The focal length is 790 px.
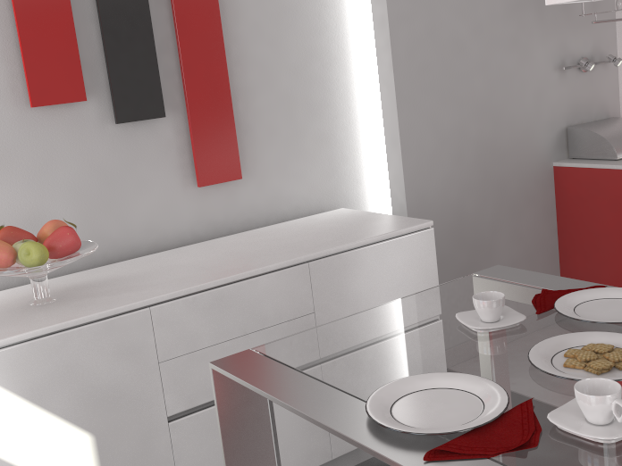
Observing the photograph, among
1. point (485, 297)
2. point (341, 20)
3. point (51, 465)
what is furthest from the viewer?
point (341, 20)

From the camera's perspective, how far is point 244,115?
3371 mm

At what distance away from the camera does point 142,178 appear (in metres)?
3.15

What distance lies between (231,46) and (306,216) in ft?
2.73

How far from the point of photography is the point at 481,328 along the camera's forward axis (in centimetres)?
149

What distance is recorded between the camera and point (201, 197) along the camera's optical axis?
3.30 meters

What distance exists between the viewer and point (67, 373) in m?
2.37

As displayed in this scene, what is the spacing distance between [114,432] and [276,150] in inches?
58.0

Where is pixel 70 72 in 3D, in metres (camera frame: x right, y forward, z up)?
(-0.88, 2.89, 0.58)

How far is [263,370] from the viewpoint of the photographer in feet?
4.78

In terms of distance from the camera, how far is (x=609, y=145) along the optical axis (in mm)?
4022

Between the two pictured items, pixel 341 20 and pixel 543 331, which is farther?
pixel 341 20

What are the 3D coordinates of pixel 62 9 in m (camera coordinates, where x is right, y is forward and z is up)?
(-0.90, 2.85, 0.81)

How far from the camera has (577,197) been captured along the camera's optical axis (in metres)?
4.12

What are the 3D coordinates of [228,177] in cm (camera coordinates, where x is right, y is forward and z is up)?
(-34, 329, 23)

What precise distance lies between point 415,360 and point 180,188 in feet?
6.60

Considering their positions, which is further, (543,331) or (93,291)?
(93,291)

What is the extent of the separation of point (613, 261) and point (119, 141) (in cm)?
252

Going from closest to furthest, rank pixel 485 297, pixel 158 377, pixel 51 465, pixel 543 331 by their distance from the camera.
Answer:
pixel 543 331 → pixel 485 297 → pixel 51 465 → pixel 158 377

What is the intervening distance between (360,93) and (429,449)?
2778mm

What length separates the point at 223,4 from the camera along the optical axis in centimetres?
326

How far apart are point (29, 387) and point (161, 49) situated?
1.45 meters

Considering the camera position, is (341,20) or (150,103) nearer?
(150,103)
